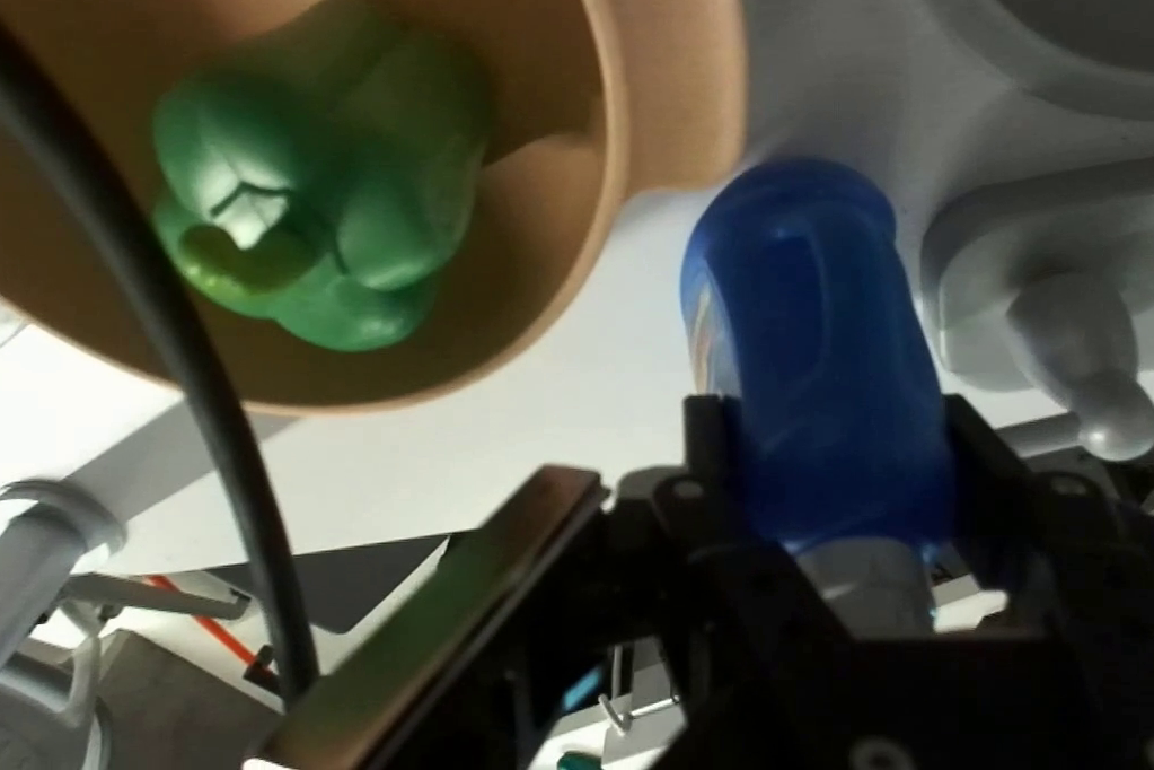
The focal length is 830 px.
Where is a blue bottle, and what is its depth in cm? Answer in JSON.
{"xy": [811, 330], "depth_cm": 15.4}
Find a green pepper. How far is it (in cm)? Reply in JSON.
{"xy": [327, 171], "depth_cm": 11.9}
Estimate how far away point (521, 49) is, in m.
0.154
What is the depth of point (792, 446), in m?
0.140
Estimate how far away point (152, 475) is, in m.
0.287
